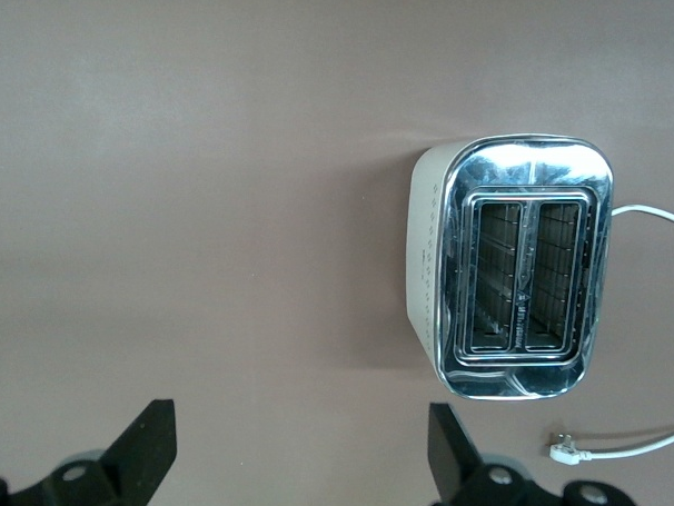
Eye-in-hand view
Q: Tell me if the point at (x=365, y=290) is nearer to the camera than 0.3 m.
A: No.
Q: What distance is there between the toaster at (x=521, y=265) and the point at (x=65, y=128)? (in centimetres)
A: 54.2
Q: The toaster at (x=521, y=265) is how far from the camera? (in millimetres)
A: 387
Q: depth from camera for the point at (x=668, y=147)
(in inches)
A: 21.5
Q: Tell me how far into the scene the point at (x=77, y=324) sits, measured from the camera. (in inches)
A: 22.5
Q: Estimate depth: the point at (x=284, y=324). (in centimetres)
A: 58.1
